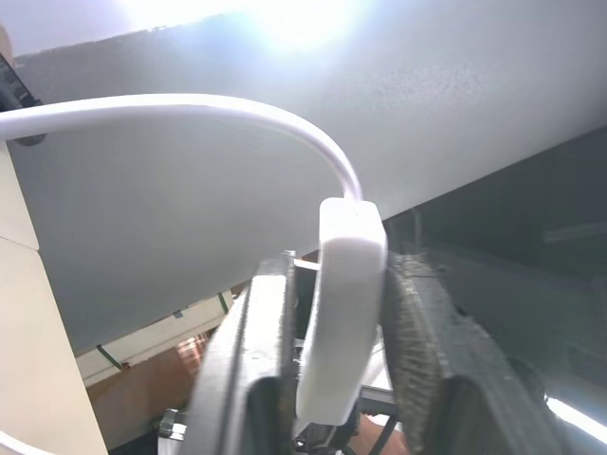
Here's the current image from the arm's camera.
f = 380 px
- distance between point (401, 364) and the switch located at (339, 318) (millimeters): 18
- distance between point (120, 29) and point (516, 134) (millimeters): 907
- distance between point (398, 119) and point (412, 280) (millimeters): 800
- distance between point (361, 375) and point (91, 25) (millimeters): 678
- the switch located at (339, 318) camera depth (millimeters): 85
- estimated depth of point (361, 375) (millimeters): 93
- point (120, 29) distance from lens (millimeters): 582
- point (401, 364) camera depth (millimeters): 72
